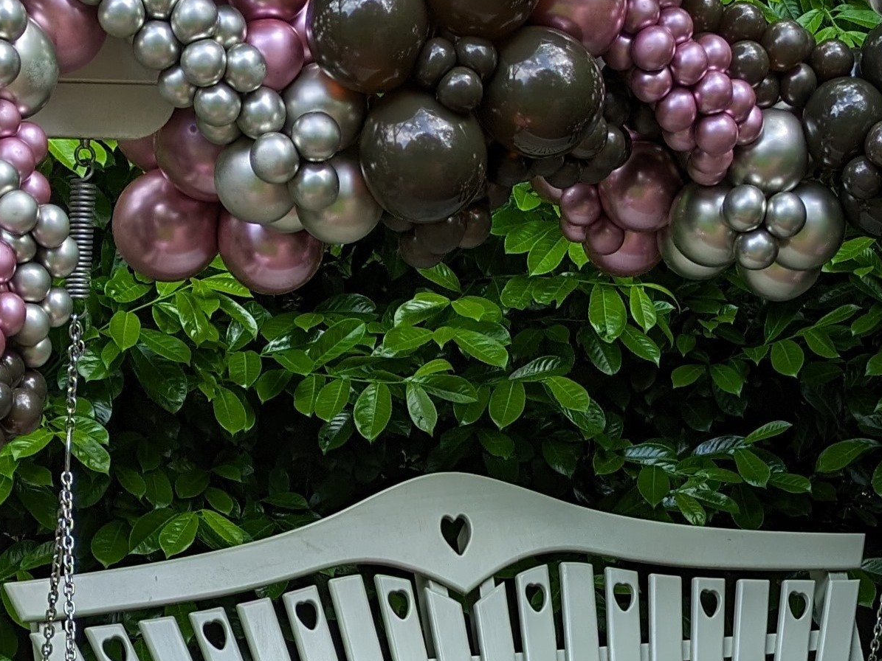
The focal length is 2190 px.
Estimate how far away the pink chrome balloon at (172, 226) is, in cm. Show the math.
Edge pixels: (163, 171), (163, 281)
Physical size ≈ 20.8 cm
Size in the image = 281 - 171 = 110 px
Distance from the camera = focal length × physical size / size in the image = 2190 × 20.8 / 110 = 414.1 cm
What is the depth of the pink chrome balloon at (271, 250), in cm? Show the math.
Edge pixels: (219, 253), (324, 253)
Physical size ≈ 19.4 cm
Size in the image = 324 - 219 = 105 px
Distance from the camera = focal length × physical size / size in the image = 2190 × 19.4 / 105 = 404.6 cm
